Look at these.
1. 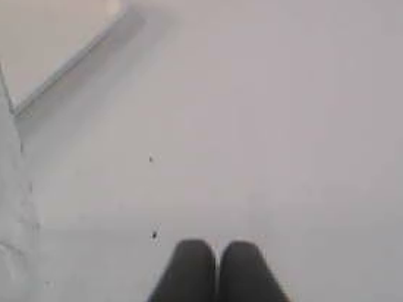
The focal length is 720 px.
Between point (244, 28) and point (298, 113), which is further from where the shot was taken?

point (244, 28)

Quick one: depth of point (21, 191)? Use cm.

29.3

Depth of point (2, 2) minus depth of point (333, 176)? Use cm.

19.5

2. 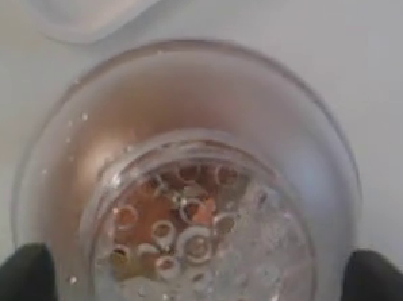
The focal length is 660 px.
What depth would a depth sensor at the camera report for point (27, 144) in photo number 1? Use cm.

41.7

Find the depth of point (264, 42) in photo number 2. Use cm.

34.1

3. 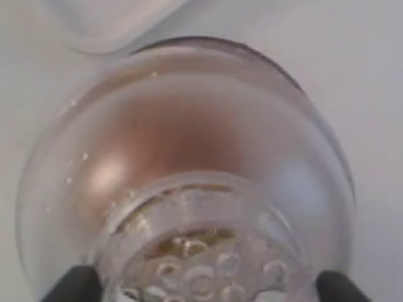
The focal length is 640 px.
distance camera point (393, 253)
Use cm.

37.4

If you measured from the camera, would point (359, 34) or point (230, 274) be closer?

point (230, 274)

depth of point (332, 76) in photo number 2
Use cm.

35.0

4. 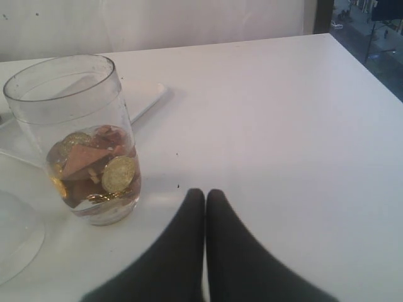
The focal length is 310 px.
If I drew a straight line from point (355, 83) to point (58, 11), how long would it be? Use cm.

63.1

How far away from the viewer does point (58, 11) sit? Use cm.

69.9

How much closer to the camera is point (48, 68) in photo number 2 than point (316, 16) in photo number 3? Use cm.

5.0

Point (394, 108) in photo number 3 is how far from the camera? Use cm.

37.6

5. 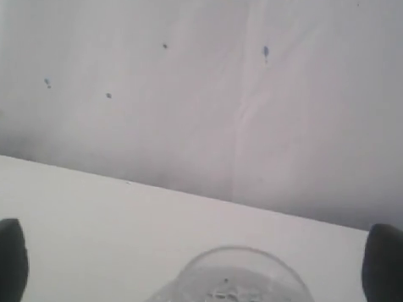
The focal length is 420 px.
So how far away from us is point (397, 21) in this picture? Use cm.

34.9

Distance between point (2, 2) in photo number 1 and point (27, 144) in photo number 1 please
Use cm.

19.5

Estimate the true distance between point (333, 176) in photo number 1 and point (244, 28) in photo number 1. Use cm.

16.8

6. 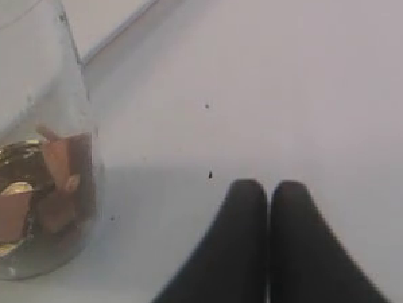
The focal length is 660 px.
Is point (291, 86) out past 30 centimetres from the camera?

Yes.

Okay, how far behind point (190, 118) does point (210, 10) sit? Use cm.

8.9

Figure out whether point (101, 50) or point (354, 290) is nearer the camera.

point (354, 290)

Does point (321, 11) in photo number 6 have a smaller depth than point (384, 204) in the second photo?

No.

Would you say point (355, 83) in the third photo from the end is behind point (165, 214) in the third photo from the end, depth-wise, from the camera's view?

Yes.

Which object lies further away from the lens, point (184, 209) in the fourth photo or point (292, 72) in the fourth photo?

point (292, 72) in the fourth photo

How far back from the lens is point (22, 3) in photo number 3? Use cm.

33.4

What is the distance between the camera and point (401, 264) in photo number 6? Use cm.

29.4

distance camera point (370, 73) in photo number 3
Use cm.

37.3

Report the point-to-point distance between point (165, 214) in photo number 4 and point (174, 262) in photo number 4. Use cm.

26.7

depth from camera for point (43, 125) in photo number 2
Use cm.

31.7

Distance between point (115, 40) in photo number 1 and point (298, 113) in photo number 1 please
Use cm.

15.7

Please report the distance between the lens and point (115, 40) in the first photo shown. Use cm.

50.5

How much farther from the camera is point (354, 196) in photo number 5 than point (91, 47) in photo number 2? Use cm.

14.8

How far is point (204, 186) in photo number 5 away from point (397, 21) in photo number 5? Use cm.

26.7

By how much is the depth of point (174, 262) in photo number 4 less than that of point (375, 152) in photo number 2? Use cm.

28.6

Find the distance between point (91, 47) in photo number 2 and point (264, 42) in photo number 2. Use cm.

8.8

